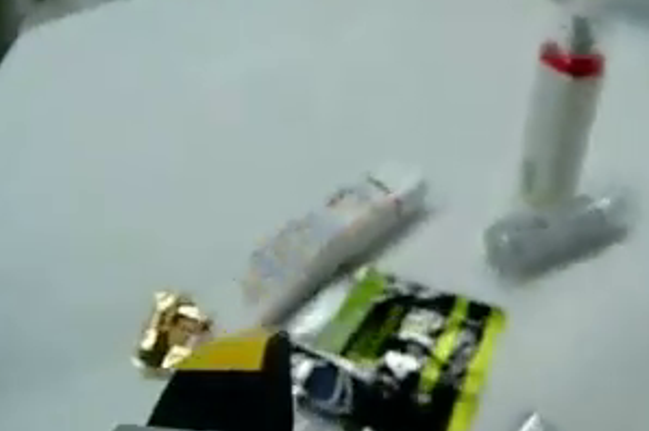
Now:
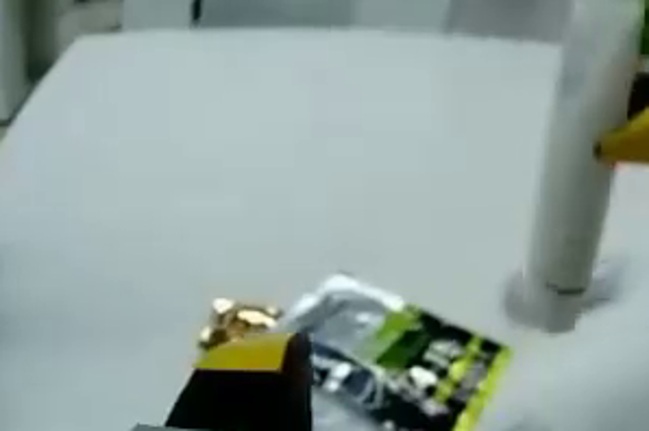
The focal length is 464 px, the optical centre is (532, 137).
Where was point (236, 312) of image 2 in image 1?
[177, 308]
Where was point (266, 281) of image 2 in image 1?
[212, 266]
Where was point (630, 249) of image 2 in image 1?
[624, 174]
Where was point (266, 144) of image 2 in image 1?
[212, 102]
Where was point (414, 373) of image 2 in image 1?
[391, 360]
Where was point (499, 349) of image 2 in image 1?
[490, 312]
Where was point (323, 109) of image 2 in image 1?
[274, 53]
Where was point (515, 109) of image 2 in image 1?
[487, 25]
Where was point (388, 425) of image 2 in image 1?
out of view
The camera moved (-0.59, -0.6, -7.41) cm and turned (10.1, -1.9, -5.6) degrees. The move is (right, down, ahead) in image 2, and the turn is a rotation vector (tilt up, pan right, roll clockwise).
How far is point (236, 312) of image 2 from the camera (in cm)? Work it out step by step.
In image 1: (177, 308)
Lens distortion: too large to triangulate
Estimated depth ≈ 27.3 cm
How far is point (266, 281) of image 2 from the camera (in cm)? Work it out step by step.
In image 1: (212, 266)
Lens distortion: too large to triangulate
Estimated depth ≈ 31.7 cm
